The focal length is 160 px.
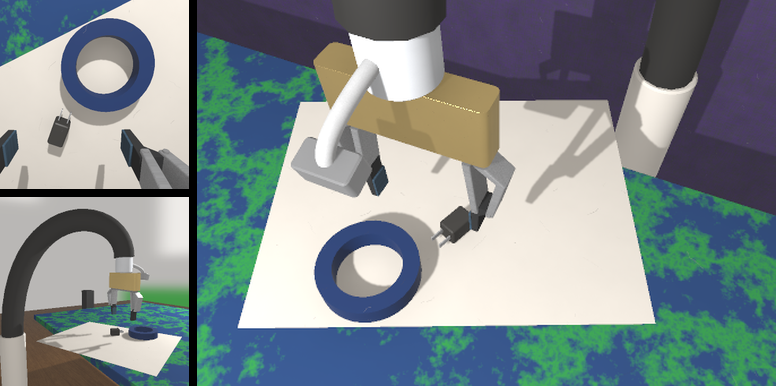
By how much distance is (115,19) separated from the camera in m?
0.180

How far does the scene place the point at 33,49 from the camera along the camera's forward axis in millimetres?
203

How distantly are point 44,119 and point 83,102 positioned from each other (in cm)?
7.2

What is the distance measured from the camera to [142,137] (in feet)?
0.820

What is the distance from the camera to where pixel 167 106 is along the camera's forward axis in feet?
0.784

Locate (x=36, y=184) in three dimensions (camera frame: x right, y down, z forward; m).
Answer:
(-0.099, 0.153, 0.261)

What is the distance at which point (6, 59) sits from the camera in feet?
0.667

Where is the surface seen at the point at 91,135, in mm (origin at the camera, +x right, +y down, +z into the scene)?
(-6, 63, 243)

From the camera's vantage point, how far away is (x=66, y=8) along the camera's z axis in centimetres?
19.4

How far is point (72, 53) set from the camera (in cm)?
18.6

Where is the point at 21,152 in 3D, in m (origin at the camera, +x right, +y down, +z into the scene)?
(-0.119, 0.094, 0.243)

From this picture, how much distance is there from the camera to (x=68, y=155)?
0.250m

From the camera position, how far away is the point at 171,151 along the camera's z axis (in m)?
0.260
